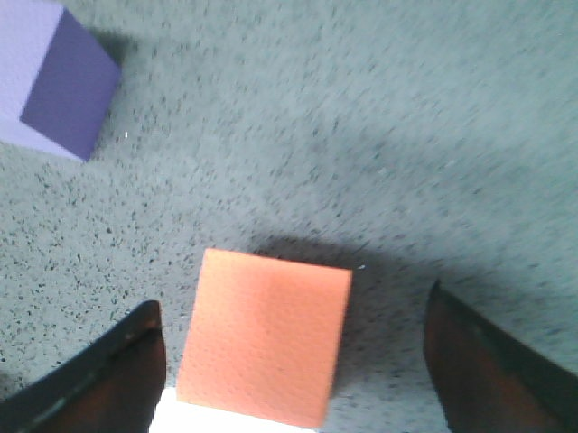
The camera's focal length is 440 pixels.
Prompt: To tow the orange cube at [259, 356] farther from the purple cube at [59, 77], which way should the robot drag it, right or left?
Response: Right.

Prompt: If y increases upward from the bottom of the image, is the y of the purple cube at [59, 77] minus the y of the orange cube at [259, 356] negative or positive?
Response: Positive.

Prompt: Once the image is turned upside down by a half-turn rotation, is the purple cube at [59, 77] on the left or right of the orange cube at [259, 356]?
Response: Right.

